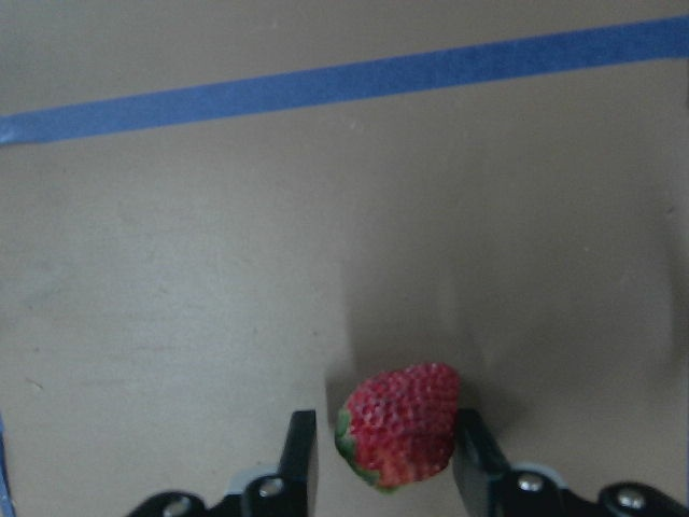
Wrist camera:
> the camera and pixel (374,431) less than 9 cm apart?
No
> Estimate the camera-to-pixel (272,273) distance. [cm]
Approximately 15.6 cm
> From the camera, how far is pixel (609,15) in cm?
Approximately 13.1 cm
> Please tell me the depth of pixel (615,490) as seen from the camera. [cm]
Approximately 10.7 cm
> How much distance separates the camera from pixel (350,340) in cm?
Approximately 15.7 cm
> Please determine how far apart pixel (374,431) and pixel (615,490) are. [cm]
Approximately 6.0 cm
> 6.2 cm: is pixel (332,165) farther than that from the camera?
Yes
